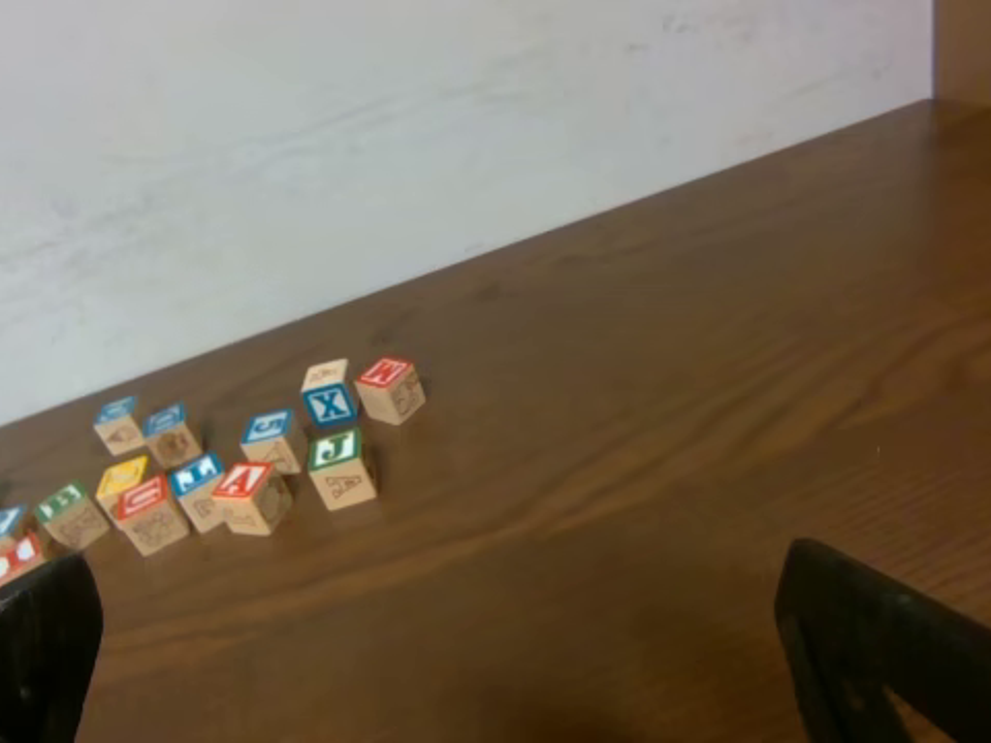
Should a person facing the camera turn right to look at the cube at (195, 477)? Yes.
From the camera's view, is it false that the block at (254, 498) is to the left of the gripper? No.
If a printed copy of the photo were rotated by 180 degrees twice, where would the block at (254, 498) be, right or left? Left.
